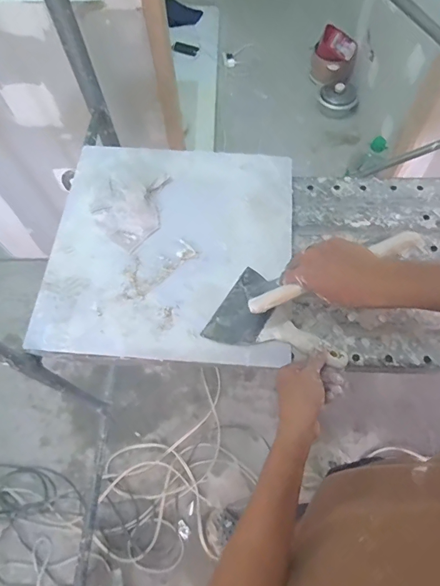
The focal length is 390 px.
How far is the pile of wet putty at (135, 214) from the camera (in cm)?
70.1
